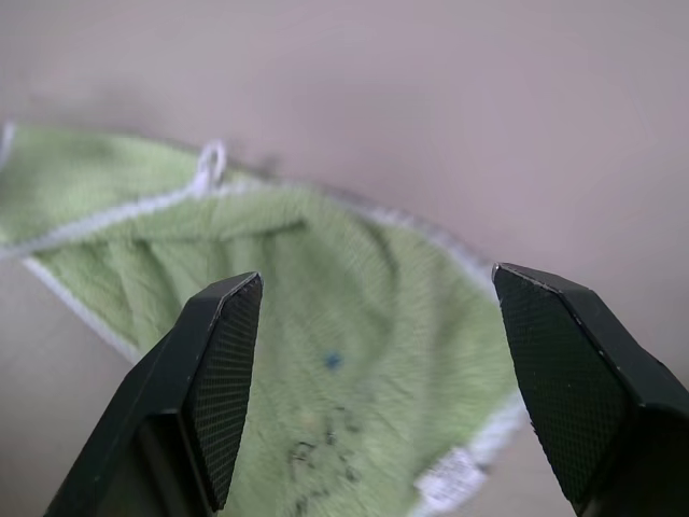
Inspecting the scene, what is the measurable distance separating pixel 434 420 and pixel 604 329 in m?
0.129

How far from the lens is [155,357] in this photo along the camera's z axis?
0.216 ft

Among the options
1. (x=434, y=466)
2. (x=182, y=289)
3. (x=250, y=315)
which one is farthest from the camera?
(x=182, y=289)

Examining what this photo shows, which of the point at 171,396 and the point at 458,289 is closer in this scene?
the point at 171,396

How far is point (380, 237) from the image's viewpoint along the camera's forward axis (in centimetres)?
23.1

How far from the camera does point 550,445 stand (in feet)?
0.250

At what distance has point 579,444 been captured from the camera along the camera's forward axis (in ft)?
0.222

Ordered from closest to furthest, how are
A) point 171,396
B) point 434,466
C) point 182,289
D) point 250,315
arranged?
point 171,396 → point 250,315 → point 434,466 → point 182,289

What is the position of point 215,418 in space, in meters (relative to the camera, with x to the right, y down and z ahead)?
(-0.020, 0.026, 0.068)

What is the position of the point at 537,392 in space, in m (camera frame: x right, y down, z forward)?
(0.038, 0.026, 0.081)

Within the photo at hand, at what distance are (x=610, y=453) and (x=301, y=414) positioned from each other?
0.158m

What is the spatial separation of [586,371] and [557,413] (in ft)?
0.040

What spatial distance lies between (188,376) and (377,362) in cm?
14.7

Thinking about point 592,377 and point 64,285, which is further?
point 64,285

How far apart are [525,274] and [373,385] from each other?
0.400 ft

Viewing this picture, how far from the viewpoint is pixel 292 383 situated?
208mm

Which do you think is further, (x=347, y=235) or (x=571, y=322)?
(x=347, y=235)

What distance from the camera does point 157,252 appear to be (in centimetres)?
25.9

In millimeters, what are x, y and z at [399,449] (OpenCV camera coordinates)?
(27, 83, 183)

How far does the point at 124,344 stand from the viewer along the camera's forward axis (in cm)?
24.1

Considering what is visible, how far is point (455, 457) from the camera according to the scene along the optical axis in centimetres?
17.6

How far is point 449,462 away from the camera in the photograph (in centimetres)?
17.6
